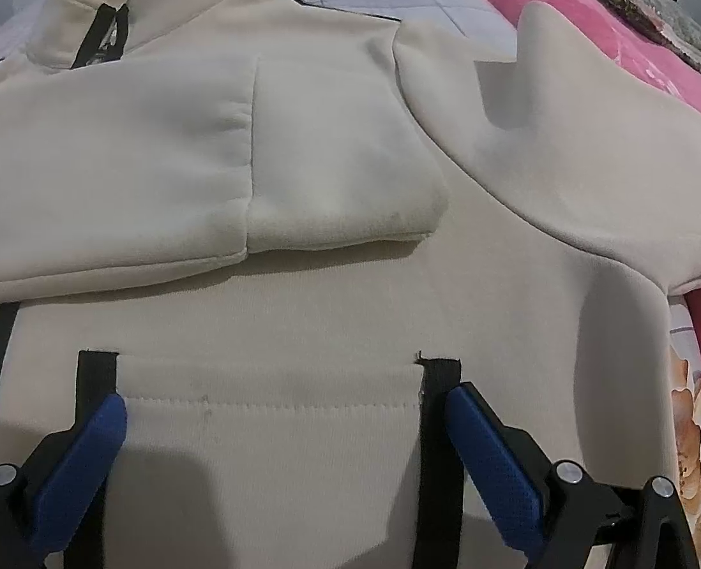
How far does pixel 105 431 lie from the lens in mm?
84

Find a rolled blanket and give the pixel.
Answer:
[627, 29]

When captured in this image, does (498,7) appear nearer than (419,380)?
No

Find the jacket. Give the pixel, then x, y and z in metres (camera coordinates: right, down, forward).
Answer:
(288, 309), at (-0.019, 0.008, 0.125)

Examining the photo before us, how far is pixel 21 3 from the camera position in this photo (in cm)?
84.8

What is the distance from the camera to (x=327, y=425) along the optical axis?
4.29 inches

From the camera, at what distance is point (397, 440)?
10.9 cm

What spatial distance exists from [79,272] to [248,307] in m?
0.061

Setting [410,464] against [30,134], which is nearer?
[410,464]

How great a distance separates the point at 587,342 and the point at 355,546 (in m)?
0.099

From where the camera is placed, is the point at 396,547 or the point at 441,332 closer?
the point at 396,547

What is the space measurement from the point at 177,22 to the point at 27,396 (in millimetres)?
241

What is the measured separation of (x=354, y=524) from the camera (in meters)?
0.096

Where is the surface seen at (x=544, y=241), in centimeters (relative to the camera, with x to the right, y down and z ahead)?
(7.4, -1.6, 13.7)

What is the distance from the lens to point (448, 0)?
11.42 inches

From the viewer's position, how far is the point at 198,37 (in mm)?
205

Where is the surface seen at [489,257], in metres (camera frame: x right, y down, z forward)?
(0.049, -0.009, 0.132)

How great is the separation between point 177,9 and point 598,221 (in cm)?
27.6

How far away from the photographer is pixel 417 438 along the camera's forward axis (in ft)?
0.359
